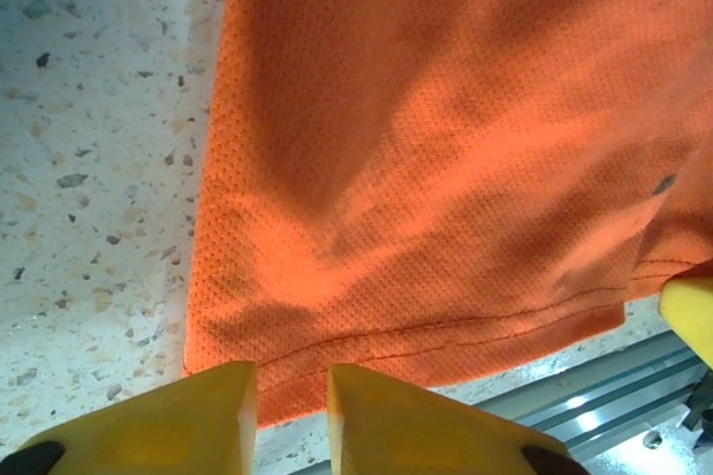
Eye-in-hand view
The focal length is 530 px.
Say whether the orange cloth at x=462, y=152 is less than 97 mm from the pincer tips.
yes
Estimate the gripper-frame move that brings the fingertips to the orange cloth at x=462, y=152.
right by 37 mm, up by 29 mm, forward by 40 mm
